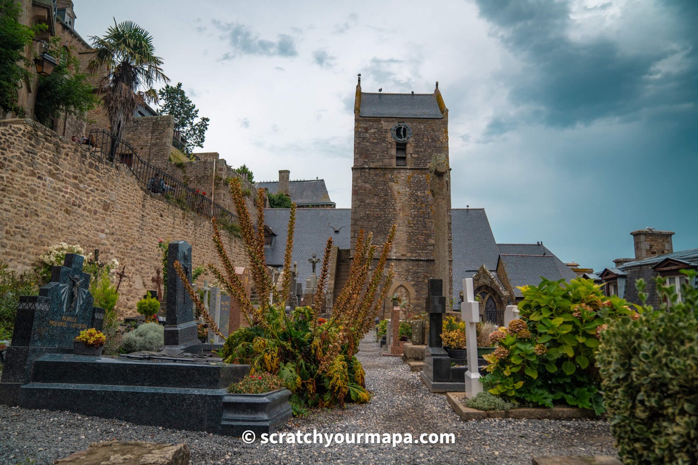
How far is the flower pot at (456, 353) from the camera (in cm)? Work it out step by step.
Edges: (443, 347), (466, 349)
True size ≈ 36.3 cm
Apparent size = √((466 − 443)² + (349 − 347)²) = 23 px
Focal length ≈ 450 px
Depth = focal length × true size ÷ apparent size = 450 × 36.3 ÷ 23 = 710.2 cm
